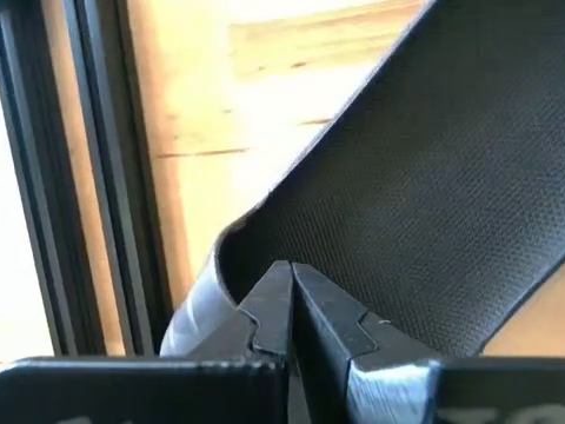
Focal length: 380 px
farther from camera (point (x=300, y=299) vs point (x=277, y=172)): Point (x=277, y=172)
point (x=148, y=105) depth: 18.2 cm
more distant of point (x=75, y=73) / point (x=457, y=153): Point (x=75, y=73)
point (x=238, y=55) to point (x=300, y=299) dist: 11.9 cm
distance from camera to point (x=238, y=55): 16.3 cm
